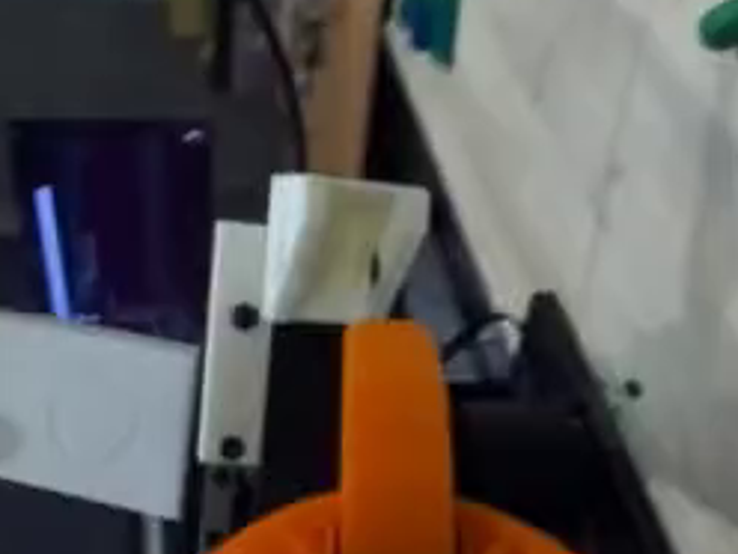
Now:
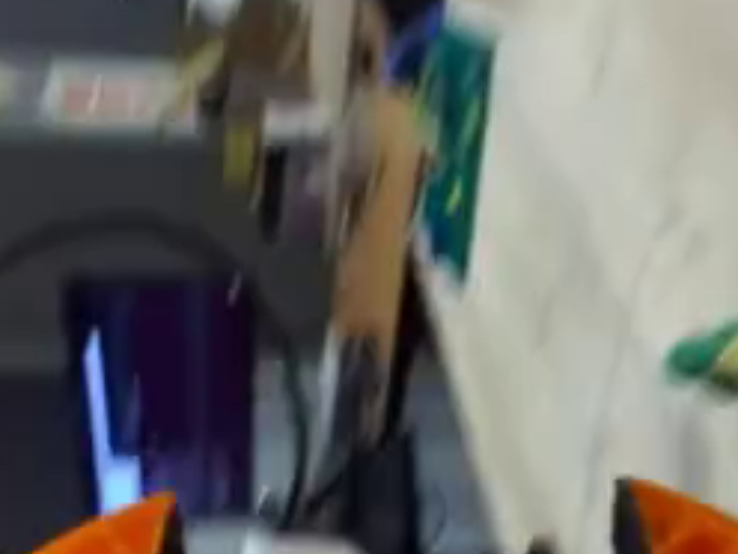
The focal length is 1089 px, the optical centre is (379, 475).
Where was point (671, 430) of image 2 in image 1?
[691, 135]
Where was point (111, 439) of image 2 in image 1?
[69, 297]
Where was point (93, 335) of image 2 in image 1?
[44, 187]
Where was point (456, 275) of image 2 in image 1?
[441, 56]
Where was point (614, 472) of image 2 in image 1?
[627, 197]
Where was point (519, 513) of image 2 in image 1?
[516, 273]
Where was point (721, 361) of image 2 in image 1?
out of view
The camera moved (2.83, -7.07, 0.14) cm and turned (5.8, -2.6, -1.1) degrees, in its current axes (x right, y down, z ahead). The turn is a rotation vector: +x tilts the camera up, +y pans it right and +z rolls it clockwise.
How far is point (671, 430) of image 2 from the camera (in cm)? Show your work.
Same point in image 1: (691, 135)
Lens distortion: small
Without the rotation = (691, 135) rotated by (-5.8, 2.6, 1.1) degrees = (742, 255)
Shift in y = 255 − 430 = -175 px
Pixels from centre = 255 − 475 = -220 px
Depth = (focal length × move down − pixels from centre × move ahead) ÷ shift = (1089 × (-7.07) − (-220) × 0.14) ÷ (-175) = (-7699.23 − (-30.8)) ÷ (-175) = -7668.43 ÷ (-175) = 43.8 cm
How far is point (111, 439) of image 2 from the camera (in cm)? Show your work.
Same point in image 1: (69, 297)
Lens distortion: small
Without the rotation = (69, 297) rotated by (-5.8, 2.6, 1.1) degrees = (127, 405)
Shift in y = 405 − 439 = -34 px
Pixels from centre = 405 − 475 = -70 px
Depth = (focal length × move down − pixels from centre × move ahead) ÷ shift = (1089 × (-7.07) − (-70) × 0.14) ÷ (-34) = (-7699.23 − (-9.8)) ÷ (-34) = -7689.43 ÷ (-34) = 226.2 cm
